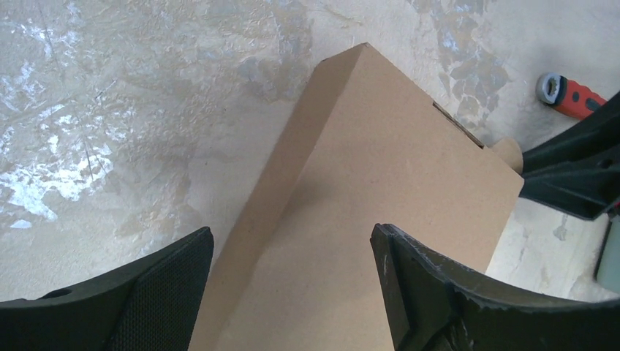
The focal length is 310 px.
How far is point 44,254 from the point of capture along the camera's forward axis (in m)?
0.172

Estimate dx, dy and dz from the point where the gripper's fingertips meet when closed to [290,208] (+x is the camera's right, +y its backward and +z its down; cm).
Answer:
(-0.5, -1.8, -0.8)

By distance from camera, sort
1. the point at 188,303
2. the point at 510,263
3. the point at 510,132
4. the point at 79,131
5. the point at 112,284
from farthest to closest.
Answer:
the point at 510,263
the point at 510,132
the point at 79,131
the point at 188,303
the point at 112,284

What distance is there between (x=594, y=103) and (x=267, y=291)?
0.442 meters

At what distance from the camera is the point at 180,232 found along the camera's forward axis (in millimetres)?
202

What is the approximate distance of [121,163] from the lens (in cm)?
18.3

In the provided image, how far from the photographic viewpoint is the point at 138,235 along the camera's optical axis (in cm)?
19.2

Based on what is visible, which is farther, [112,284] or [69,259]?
[69,259]

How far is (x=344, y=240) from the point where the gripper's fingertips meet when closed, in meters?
0.045

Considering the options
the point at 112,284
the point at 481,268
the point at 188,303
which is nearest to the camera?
the point at 112,284

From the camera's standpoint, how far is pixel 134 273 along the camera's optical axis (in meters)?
0.090

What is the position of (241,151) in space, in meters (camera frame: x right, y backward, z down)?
(-0.050, -0.213, -0.018)

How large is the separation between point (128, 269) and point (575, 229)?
52.7 centimetres

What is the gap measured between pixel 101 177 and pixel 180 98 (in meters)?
0.064

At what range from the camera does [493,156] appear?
0.233 meters

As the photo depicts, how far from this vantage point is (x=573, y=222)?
0.418 metres

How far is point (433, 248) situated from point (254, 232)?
123mm

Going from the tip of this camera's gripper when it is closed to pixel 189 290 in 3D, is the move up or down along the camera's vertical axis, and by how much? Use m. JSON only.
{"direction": "down", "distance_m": 0.019}

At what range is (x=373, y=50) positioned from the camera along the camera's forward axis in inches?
6.95

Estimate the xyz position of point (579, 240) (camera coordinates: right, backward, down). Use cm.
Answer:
(36.7, -43.1, 8.6)

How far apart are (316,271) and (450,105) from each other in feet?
0.682

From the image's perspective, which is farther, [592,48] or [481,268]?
[592,48]

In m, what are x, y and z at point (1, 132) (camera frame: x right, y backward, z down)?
(-0.160, -0.159, -0.023)

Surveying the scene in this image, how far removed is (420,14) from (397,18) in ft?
0.084

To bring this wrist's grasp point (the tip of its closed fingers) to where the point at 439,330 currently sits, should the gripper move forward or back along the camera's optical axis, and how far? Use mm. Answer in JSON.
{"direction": "back", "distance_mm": 59}

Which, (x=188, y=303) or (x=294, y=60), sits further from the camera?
(x=294, y=60)

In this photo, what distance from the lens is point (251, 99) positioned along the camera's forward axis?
212 millimetres
